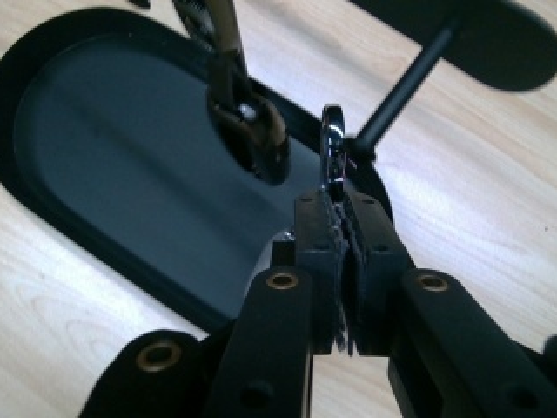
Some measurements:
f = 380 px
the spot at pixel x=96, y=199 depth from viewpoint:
28cm
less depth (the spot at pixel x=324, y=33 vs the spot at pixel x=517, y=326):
The spot at pixel x=517, y=326
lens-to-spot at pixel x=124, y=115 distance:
29cm
